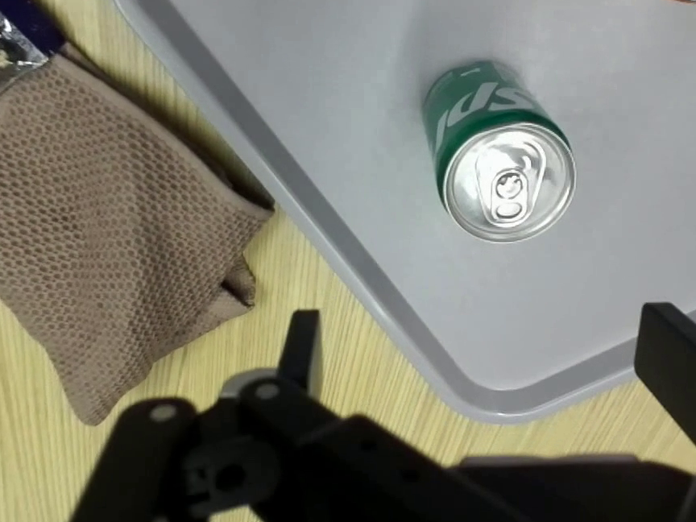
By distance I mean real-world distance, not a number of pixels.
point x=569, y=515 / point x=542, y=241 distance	30 cm
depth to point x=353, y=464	8 cm
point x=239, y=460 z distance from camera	11 cm
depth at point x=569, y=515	8 cm
